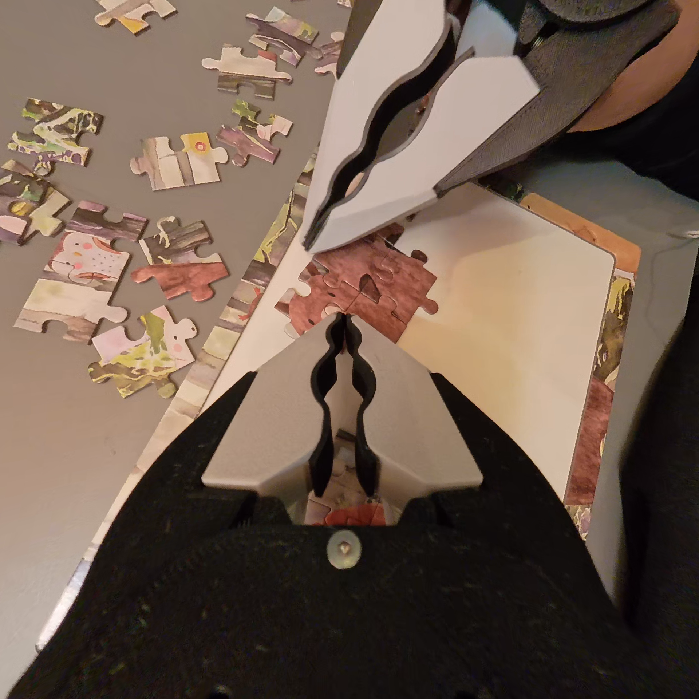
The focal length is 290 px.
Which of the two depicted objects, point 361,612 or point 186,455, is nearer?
point 361,612

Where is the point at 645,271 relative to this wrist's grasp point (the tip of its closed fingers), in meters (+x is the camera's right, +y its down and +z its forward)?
(0.194, -0.037, 0.040)

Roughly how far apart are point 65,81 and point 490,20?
208mm

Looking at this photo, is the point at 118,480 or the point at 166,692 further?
the point at 118,480

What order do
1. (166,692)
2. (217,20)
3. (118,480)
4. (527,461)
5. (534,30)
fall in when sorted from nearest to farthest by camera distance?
(166,692)
(527,461)
(534,30)
(118,480)
(217,20)

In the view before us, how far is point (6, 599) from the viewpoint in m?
0.11

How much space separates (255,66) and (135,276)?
0.15m

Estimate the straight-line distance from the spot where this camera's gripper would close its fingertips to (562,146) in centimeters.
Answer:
19.9

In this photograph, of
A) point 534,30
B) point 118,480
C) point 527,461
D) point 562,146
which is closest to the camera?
point 527,461

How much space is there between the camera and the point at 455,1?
104 mm

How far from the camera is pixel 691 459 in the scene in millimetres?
144

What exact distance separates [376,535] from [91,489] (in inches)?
5.35

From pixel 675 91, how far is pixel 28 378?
0.34 m

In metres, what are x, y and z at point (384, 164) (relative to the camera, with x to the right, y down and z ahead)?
(0.014, -0.072, 0.114)

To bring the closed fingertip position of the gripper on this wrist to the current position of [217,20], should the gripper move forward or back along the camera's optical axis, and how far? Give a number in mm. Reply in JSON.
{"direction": "forward", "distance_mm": 25}

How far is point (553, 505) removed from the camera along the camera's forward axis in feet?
0.20

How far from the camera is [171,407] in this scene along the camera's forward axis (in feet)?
0.44

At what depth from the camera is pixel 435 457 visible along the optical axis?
0.231 ft

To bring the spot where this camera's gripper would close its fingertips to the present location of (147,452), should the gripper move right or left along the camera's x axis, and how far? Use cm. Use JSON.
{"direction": "left", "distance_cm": 8.9}

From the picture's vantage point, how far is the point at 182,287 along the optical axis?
5.70 inches

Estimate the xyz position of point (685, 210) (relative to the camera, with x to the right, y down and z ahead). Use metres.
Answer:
(0.239, -0.099, 0.208)

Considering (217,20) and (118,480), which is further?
(217,20)

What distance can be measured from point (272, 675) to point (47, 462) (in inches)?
5.66

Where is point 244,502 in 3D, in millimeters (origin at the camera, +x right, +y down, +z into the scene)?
(-22, 32, 61)

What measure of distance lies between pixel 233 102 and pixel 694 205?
320 mm

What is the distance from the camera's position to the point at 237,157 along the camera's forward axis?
0.16 meters

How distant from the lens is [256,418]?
8.0cm
